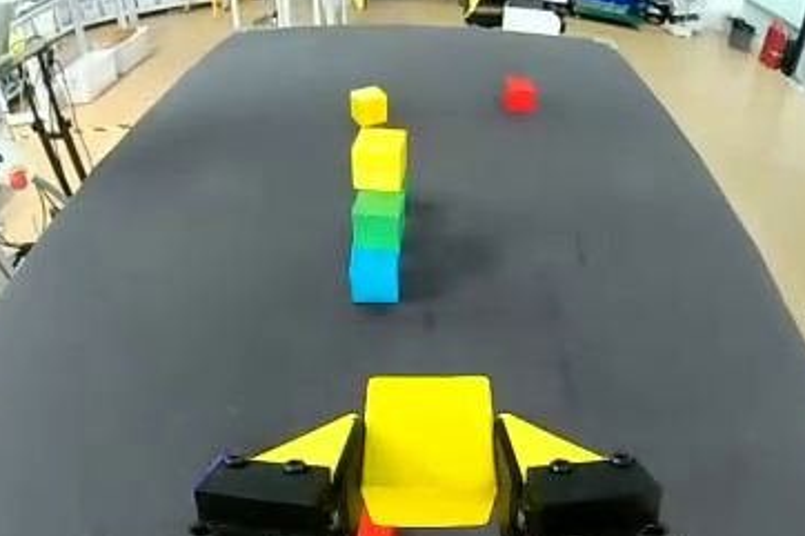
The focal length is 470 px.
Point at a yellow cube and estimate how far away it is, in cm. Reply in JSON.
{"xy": [379, 150], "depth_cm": 27.9}
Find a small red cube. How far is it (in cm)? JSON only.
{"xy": [523, 98], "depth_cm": 50.6}
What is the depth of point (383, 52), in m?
0.635
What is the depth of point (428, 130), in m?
0.474
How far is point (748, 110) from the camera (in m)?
2.519
